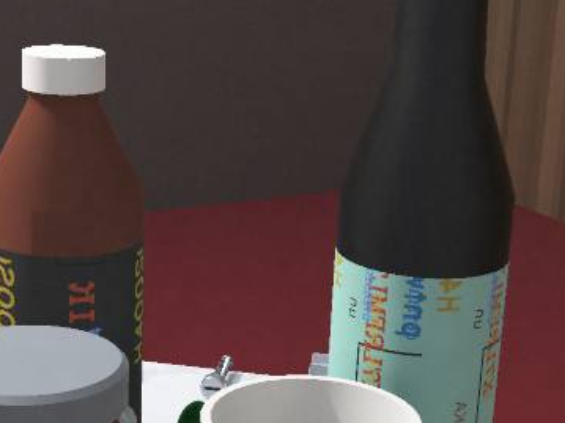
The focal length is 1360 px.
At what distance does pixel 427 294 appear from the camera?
17.54 inches

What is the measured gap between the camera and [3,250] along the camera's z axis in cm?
49.6

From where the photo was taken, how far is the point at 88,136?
49.4cm

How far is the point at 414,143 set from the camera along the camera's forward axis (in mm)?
441

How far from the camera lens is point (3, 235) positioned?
1.621 feet

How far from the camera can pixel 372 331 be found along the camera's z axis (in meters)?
0.455

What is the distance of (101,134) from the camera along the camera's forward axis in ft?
1.636
